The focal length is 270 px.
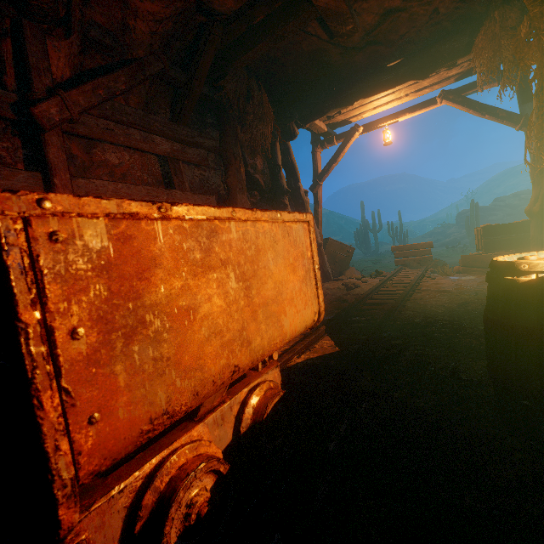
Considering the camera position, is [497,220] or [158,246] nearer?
[158,246]

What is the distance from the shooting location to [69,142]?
3.09 metres

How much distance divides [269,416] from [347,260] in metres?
8.24

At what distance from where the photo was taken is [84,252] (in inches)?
27.1

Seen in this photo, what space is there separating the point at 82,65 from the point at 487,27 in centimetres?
520

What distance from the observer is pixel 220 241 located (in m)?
1.08

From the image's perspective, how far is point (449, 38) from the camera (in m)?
4.34

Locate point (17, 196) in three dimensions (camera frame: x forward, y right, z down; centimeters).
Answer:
(58, -55, -16)

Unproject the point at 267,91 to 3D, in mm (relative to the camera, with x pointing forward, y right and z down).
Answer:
(5148, -88, -3419)

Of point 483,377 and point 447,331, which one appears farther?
point 447,331

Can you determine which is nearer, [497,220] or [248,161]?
[248,161]

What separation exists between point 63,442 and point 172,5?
418cm

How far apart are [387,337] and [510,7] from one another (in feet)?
14.8

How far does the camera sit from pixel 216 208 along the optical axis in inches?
41.6

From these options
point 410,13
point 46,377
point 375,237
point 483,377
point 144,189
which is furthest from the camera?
point 375,237

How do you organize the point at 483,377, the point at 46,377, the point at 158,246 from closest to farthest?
the point at 46,377 → the point at 158,246 → the point at 483,377

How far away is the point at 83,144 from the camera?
10.7 feet

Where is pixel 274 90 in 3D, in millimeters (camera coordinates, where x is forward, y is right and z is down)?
(5152, 56, -3438)

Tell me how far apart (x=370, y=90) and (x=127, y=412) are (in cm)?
630

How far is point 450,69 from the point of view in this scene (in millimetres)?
5789

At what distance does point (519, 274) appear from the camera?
1.37 meters

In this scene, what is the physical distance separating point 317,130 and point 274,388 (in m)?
7.66

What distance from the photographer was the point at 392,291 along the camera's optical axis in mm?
5910
